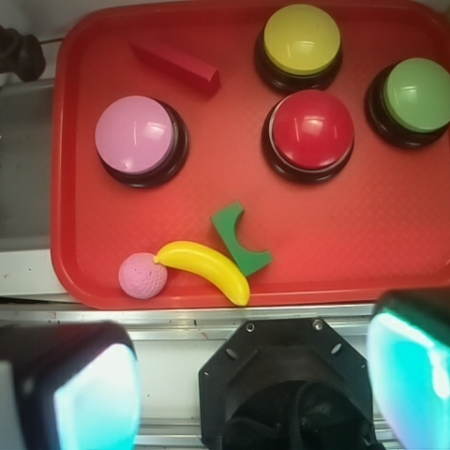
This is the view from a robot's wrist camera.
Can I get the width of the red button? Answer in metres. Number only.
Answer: 0.077
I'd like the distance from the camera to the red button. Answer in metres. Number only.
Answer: 0.274
